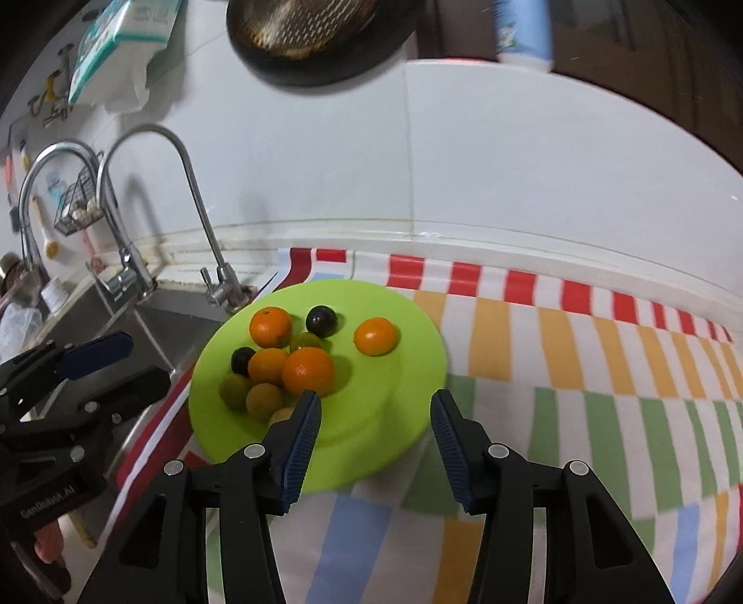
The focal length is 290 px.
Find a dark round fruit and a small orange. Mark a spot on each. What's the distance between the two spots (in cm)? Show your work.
Dark round fruit: at (321, 321), depth ~ 25.4 cm
Small orange: at (272, 321), depth ~ 24.6 cm
Difference across the image ~ 4.4 cm
Depth difference = 25.4 - 24.6 = 0.8 cm
Straight-line distance = sqrt(difference across the image**2 + depth difference**2) = sqrt(4.4**2 + 0.8**2) = 4.5 cm
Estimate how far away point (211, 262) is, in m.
0.428
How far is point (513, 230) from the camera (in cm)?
28.6
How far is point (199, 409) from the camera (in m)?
0.195
